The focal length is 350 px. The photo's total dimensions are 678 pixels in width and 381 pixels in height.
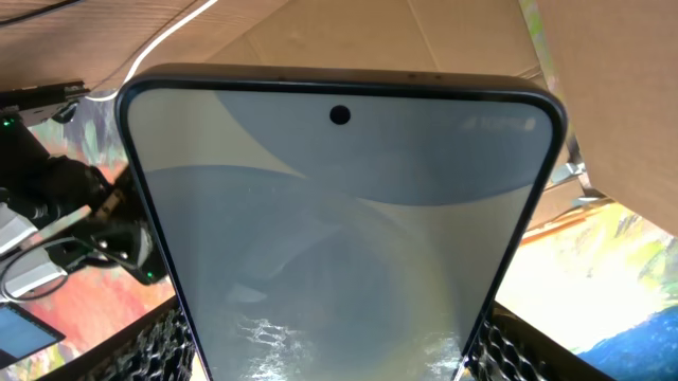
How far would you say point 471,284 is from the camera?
7.8 centimetres

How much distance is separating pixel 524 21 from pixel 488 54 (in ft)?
0.33

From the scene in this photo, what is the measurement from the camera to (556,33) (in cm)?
75.1

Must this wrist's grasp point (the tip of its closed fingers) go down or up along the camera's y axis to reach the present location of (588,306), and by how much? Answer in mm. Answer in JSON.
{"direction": "down", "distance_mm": 337}

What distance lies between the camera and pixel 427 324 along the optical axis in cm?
8.6

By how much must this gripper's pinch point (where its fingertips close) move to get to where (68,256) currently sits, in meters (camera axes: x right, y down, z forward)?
(-0.333, 0.047, 0.323)

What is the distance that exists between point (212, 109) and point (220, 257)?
0.03 meters

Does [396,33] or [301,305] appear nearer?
[301,305]

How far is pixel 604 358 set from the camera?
1.17m

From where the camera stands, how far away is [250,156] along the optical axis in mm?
63

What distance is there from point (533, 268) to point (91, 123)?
56.09 inches

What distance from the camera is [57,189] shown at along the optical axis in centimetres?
40.3

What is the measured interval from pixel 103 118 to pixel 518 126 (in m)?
1.23

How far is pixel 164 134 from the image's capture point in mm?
61

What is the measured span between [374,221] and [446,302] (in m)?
0.03

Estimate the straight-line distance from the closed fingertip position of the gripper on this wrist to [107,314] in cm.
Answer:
163.8

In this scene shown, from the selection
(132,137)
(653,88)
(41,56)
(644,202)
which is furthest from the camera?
(644,202)

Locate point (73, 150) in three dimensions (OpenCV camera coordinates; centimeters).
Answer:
(-84.2, -12.8, 107.7)

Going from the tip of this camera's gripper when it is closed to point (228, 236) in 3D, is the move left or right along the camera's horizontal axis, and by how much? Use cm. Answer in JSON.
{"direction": "left", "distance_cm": 2.2}

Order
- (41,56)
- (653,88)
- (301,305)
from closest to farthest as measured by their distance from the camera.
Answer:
(301,305), (41,56), (653,88)

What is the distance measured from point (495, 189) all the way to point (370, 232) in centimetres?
2.5

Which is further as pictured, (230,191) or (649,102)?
(649,102)

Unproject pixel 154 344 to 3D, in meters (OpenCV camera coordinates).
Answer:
(-0.039, 0.032, 0.071)

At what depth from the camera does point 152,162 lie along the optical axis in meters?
0.06

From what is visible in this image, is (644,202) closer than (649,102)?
No

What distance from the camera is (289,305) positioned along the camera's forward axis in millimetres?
83

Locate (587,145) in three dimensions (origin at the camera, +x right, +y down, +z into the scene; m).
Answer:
(0.609, -0.113, 0.841)
